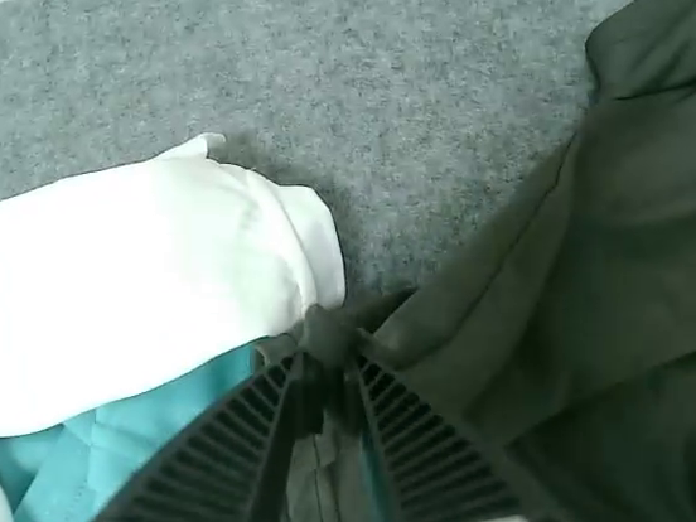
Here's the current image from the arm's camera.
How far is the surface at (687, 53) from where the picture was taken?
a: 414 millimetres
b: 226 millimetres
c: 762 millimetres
b
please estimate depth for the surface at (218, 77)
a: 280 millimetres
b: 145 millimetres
a
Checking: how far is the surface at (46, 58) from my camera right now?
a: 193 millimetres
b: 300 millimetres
b
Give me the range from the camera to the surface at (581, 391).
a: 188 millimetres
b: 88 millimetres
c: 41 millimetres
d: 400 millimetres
a
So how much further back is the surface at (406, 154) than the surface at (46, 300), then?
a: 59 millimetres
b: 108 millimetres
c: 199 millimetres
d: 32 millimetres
a
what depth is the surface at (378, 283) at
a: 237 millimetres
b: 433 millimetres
a
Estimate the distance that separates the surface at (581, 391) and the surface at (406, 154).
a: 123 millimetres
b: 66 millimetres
a
